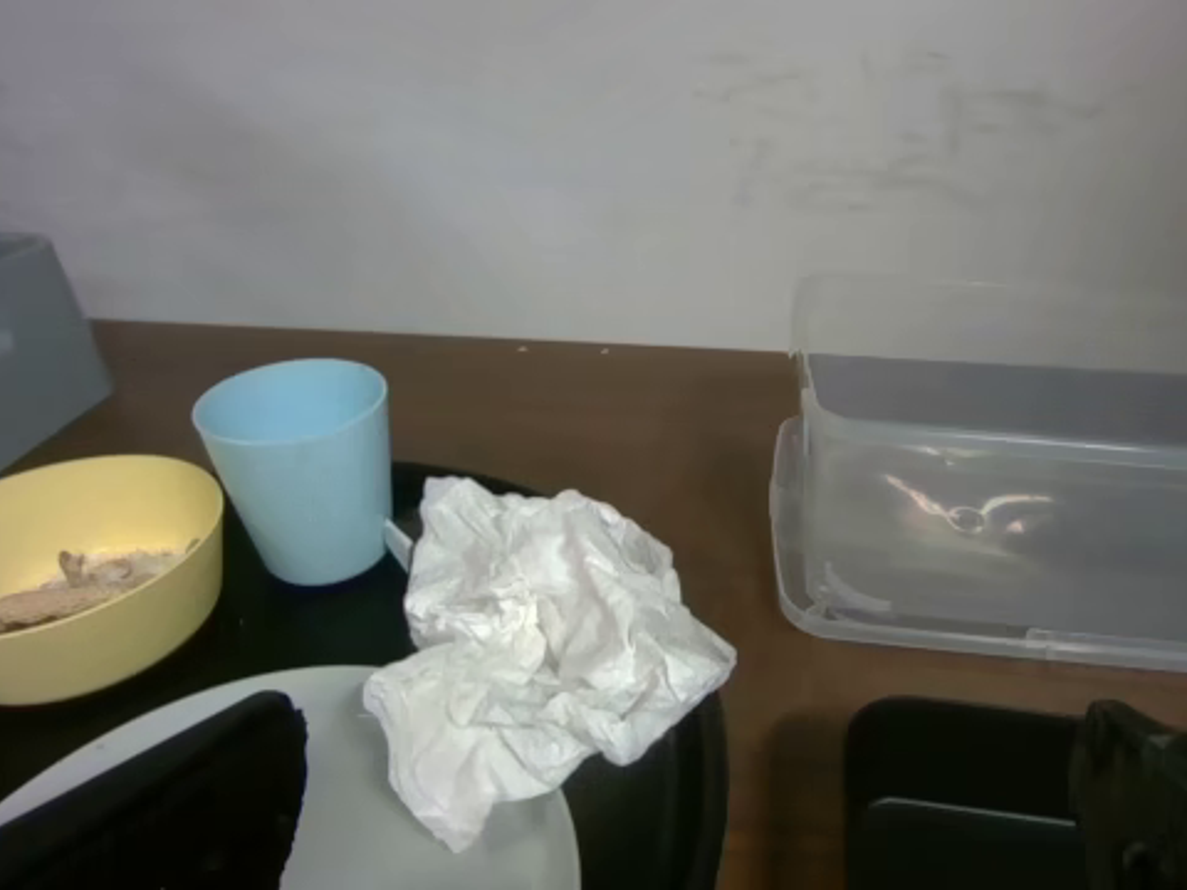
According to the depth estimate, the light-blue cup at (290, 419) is 0.373 m from the camera.
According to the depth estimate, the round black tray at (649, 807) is 0.265 m from the camera.
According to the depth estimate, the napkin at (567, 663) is 0.270 m from the camera.
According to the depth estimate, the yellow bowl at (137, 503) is 0.364 m from the camera.
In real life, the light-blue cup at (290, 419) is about 0.102 m long.
